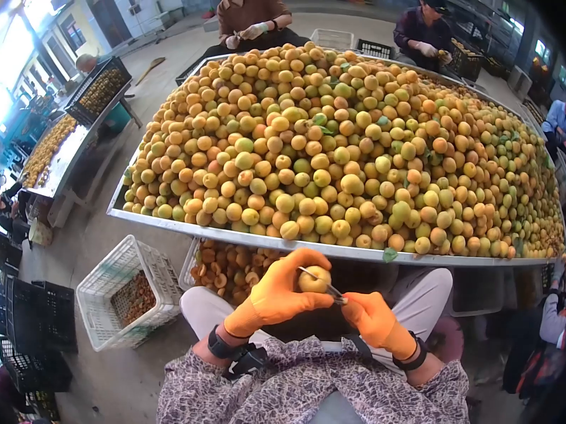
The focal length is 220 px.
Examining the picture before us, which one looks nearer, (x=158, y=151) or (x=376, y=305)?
(x=376, y=305)

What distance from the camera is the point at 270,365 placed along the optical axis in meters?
0.33

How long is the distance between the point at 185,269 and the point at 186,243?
0.36m

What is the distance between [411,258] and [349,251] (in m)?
0.16

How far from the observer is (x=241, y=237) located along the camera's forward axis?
1.665ft

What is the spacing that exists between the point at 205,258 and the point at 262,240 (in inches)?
12.37

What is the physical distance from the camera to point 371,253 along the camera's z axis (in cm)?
47.0

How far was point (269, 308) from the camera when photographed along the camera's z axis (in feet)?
0.82

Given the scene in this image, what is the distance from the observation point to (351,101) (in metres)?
0.60

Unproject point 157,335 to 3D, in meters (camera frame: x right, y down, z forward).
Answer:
(-0.599, 0.609, 0.797)

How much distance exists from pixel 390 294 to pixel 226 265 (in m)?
0.55

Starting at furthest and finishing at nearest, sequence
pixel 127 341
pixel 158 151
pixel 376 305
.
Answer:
pixel 127 341
pixel 158 151
pixel 376 305

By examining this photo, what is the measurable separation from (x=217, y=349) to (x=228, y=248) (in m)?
0.50

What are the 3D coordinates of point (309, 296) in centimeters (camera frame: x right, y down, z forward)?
(3.3, 10.4, 25.3)

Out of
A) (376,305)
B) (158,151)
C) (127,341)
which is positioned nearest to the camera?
(376,305)

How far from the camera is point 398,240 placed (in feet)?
1.53

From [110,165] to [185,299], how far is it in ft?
4.45

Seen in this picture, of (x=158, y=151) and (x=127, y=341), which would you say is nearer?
(x=158, y=151)

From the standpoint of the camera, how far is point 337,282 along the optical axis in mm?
884

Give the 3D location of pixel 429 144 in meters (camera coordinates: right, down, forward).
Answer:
(0.409, -0.186, 0.481)

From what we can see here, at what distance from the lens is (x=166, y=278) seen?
0.81m

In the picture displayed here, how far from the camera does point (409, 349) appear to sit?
0.24 metres
